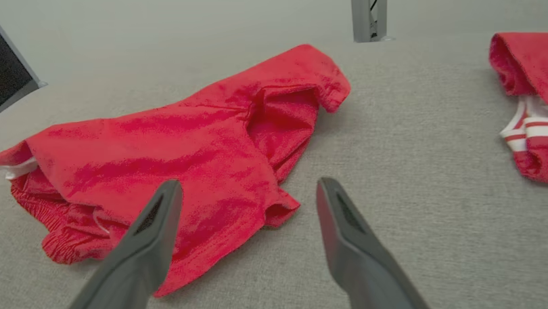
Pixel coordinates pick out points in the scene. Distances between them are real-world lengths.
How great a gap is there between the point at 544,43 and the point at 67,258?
1.261 feet

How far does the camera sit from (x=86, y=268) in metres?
0.241

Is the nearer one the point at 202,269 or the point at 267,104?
the point at 202,269

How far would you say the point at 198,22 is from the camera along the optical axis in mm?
757

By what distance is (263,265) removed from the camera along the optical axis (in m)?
0.212

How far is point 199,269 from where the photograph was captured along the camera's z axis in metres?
0.202

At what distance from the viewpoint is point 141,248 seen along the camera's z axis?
0.077 metres

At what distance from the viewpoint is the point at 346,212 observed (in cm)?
9.6

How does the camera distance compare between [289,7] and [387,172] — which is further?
[289,7]

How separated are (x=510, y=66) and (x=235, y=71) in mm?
288

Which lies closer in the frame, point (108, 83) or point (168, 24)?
point (108, 83)

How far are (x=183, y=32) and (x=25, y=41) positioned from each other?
1.739 ft

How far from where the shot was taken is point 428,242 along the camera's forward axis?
20.2 centimetres

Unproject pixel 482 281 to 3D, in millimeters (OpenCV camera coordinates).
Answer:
(109, 67, 181)

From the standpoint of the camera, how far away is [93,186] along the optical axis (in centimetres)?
23.1

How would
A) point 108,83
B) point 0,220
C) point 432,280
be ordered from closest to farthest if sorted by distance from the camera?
point 432,280, point 0,220, point 108,83

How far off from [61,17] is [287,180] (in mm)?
892

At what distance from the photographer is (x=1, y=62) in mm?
1560

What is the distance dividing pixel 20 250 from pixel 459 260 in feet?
1.102

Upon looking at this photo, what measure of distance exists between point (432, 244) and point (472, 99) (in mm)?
150

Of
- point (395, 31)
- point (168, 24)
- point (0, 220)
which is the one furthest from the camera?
point (168, 24)

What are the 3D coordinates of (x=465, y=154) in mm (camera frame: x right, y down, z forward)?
(133, 0, 243)

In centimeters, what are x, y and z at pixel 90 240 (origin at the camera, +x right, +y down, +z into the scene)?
(-13.2, 6.2, 22.8)
